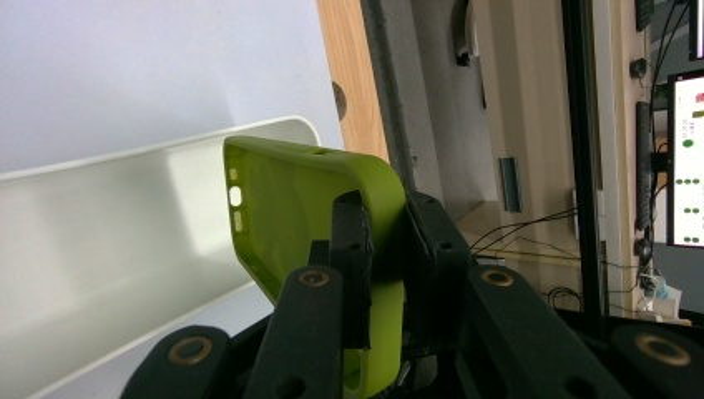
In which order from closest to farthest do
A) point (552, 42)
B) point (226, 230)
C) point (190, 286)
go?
point (190, 286) < point (226, 230) < point (552, 42)

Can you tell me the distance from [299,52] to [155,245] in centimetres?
22.8

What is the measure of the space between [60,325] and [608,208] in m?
1.352

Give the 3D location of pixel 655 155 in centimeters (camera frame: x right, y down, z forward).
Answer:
(113.7, -16.3, 134.0)

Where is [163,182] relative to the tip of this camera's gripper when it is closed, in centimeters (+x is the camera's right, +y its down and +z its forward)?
(-15.1, -1.9, 16.0)

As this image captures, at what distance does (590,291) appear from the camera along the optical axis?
95.4 centimetres

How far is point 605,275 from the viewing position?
120.5cm

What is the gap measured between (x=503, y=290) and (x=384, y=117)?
1412 mm

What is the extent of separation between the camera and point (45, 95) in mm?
225

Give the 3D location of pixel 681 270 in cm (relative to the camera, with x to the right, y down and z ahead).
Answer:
(148.9, 32.1, 161.7)

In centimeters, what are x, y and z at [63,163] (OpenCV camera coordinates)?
(-18.5, -2.3, 23.0)

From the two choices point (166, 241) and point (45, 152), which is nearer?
point (45, 152)

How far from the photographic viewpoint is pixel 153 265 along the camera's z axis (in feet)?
0.880

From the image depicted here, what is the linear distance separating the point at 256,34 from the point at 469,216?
1665mm

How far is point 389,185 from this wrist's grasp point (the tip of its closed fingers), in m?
0.022

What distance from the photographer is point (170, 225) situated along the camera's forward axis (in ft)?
0.910

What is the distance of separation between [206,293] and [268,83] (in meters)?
0.196

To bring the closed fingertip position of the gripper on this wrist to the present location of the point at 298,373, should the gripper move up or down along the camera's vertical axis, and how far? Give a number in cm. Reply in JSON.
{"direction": "down", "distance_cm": 1.7}

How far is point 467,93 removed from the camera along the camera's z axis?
1897 millimetres

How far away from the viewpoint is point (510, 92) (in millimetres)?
1278

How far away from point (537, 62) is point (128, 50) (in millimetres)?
1264

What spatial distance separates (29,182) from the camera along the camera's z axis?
218 millimetres

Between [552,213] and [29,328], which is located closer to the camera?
[29,328]

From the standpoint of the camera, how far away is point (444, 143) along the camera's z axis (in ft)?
5.678

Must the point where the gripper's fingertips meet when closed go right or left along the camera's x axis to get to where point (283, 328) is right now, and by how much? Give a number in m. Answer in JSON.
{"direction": "left", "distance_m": 0.020}

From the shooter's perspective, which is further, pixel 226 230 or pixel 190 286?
pixel 226 230

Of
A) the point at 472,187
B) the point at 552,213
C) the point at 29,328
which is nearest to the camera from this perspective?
the point at 29,328
